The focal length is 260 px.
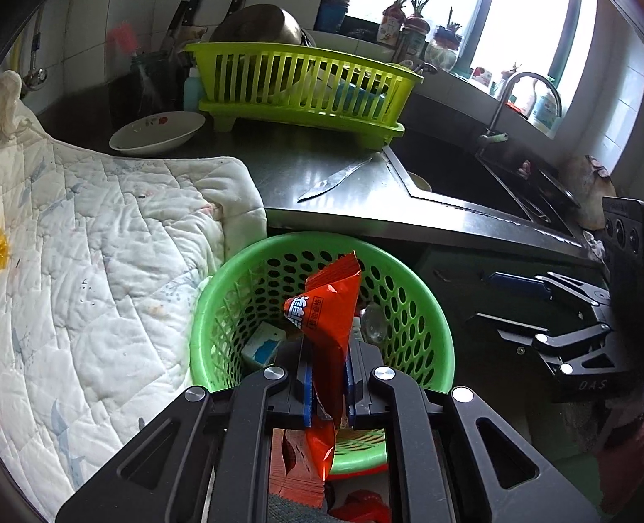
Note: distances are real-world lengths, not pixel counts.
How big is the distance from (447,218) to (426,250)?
63mm

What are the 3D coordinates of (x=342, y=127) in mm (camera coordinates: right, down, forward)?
(37, -245, 422)

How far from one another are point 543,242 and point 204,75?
0.779 m

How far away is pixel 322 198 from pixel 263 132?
0.740 ft

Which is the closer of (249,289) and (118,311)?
(118,311)

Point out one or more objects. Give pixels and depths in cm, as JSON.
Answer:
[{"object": "green perforated basket", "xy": [433, 323], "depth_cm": 27.4}, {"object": "orange-red snack wrapper", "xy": [331, 318], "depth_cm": 8.8}]

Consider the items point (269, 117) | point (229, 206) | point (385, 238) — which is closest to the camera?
point (229, 206)

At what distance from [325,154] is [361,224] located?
17.0 cm

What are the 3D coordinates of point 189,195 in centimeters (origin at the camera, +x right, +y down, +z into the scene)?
(-15.1, -7.5, 25.7)

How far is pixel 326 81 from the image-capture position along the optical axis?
13.95 inches

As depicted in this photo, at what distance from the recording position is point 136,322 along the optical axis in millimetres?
158

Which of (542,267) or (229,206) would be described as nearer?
(229,206)

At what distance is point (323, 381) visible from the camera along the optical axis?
9.1 cm

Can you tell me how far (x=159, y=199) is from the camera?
244 mm

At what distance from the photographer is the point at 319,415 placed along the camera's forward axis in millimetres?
90

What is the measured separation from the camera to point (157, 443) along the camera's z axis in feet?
0.147

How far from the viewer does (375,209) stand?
33.4 centimetres

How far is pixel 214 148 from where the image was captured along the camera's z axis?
14.20 inches
